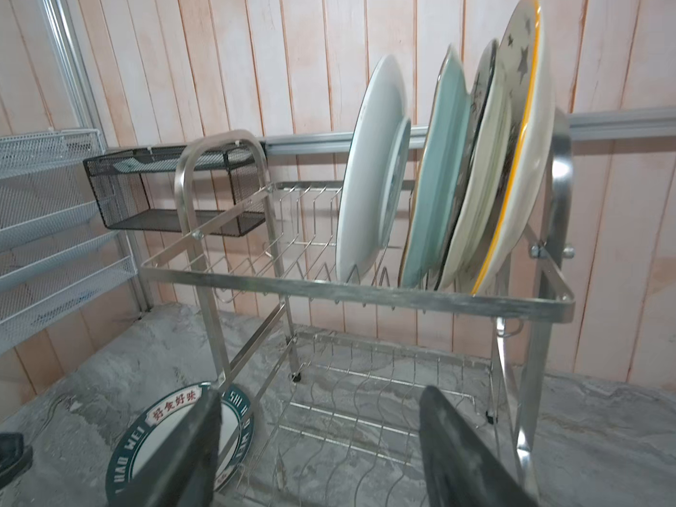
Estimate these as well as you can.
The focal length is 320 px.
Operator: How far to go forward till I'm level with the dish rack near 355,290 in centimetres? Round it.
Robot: ~11 cm
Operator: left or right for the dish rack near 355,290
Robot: right
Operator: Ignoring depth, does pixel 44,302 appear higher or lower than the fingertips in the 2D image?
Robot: higher
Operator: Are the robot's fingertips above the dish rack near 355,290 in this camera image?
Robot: no
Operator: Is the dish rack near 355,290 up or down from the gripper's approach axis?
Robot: down
